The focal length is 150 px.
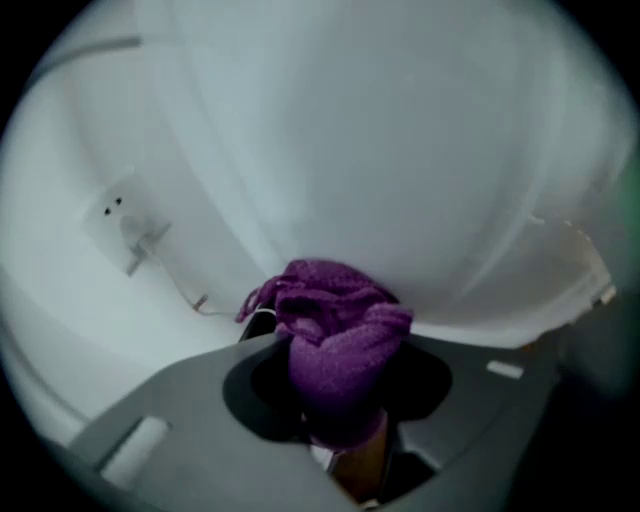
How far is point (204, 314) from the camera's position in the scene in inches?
7.12

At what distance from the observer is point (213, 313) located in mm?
193

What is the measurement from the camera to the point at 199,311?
17.3 centimetres

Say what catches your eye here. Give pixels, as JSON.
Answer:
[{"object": "bunched purple knitted cloth", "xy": [335, 331]}]
